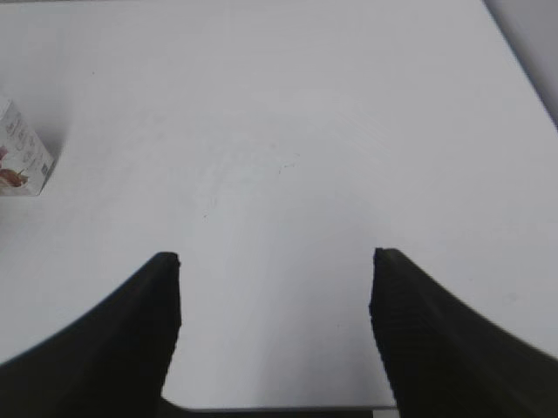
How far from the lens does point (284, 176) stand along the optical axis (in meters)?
0.461

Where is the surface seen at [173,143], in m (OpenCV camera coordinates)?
(-0.124, -0.058, 0.494)

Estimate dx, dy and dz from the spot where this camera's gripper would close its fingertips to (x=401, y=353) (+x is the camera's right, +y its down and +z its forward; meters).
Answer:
(0.029, 0.011, -0.022)

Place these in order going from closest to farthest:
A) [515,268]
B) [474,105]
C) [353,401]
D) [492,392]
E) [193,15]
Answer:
[492,392] → [353,401] → [515,268] → [474,105] → [193,15]

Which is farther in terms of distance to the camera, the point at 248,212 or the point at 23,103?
the point at 23,103

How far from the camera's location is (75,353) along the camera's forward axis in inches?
2.83

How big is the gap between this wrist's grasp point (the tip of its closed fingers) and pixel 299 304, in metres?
0.259

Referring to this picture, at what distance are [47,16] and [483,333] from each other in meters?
0.765

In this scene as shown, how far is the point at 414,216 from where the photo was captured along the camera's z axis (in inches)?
16.84

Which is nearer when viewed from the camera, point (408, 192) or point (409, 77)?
point (408, 192)

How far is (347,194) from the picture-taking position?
44.5 centimetres

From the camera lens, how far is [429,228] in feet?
1.374

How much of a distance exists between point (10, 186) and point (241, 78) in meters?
0.295

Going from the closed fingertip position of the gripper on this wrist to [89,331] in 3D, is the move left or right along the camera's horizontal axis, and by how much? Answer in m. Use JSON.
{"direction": "left", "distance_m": 0.034}

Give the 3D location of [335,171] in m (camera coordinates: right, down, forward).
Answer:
(0.059, -0.024, 0.466)

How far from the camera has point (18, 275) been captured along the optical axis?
0.388 meters

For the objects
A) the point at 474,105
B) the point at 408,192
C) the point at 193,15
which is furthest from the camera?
the point at 193,15

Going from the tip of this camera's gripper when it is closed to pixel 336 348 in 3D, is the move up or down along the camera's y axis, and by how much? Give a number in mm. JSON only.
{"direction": "down", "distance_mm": 100}

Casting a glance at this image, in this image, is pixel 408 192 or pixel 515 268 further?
pixel 408 192

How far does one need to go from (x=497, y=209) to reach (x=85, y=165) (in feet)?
1.427

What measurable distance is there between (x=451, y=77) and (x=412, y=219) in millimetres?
248

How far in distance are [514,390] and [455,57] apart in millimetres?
617

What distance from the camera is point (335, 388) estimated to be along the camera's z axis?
32.8 cm

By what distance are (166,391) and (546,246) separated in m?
0.361

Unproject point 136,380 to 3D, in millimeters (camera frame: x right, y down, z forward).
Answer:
(-29, 38, 87)

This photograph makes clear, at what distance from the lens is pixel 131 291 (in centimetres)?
9.4

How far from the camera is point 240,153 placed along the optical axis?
483 mm
